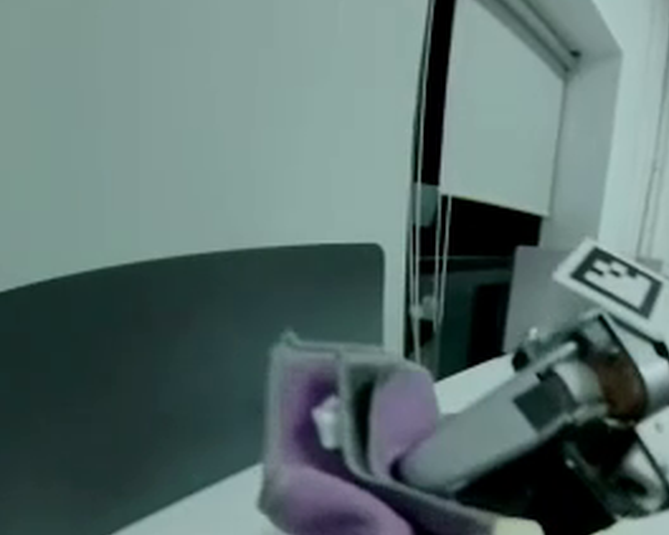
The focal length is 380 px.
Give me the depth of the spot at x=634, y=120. About 143 centimetres.
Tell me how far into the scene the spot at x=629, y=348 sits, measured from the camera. About 14 centimetres.
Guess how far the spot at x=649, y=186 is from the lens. About 202 centimetres.
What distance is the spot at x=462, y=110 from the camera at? About 105 centimetres.
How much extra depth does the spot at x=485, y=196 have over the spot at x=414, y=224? About 25 centimetres.
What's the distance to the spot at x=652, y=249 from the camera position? About 203 centimetres.
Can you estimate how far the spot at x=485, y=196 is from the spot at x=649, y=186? About 176 centimetres.
